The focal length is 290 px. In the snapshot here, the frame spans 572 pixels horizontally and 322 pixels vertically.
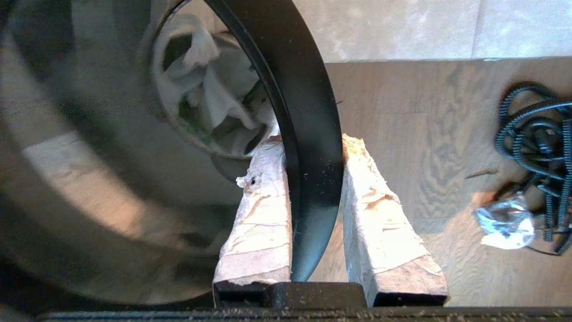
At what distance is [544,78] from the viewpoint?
71.3cm

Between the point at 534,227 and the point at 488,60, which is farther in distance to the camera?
the point at 534,227

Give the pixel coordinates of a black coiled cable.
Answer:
(536, 129)

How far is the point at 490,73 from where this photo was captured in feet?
2.314

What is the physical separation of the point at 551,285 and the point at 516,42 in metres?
0.796

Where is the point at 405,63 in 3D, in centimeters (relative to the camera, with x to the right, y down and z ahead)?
(28.7, -23.8, 69.2)

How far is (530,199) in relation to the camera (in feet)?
2.677

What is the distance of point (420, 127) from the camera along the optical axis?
0.746m

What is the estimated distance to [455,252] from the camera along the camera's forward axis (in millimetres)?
883

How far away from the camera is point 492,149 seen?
773 millimetres

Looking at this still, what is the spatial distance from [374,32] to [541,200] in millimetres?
683

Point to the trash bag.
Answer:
(209, 98)

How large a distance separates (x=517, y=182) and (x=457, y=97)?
1.046ft

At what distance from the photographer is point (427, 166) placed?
0.785m

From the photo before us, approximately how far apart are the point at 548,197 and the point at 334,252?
0.611 meters

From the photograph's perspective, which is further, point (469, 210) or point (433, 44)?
point (469, 210)

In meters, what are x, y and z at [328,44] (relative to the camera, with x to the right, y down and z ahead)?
(0.097, -0.275, 0.674)

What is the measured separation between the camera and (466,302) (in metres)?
0.871
